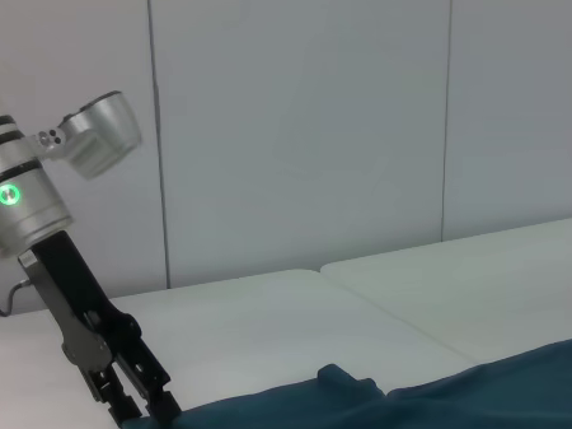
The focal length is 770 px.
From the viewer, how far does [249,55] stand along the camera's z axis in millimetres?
873

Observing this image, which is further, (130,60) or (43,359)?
(130,60)

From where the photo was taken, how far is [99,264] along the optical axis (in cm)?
87.4

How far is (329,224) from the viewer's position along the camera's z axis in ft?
3.203

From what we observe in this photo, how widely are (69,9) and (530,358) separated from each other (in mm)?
556

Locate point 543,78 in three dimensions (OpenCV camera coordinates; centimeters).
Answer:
(35.2, -18.6, 104.3)

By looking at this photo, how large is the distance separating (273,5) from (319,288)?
12.68 inches

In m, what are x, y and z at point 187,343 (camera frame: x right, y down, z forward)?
(-0.094, 0.123, 0.743)

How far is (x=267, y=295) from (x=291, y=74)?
25.8cm

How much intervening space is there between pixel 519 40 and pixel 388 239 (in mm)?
315

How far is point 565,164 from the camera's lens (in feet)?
3.619

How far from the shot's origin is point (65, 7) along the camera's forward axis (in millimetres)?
787

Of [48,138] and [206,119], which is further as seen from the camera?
[206,119]

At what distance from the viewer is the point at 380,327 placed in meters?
0.764

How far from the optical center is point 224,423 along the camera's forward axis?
0.582m

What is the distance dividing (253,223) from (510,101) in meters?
0.393

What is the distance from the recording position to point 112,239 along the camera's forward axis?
2.858 ft

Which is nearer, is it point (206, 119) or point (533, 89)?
point (206, 119)

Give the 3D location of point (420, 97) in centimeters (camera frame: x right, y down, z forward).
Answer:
(17.1, -14.9, 97.6)

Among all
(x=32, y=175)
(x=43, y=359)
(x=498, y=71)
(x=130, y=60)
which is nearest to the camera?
(x=32, y=175)

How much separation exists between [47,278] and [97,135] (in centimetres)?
10.7

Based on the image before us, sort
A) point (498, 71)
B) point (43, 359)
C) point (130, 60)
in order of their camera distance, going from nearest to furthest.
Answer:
point (43, 359) → point (130, 60) → point (498, 71)

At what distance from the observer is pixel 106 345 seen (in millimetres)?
537
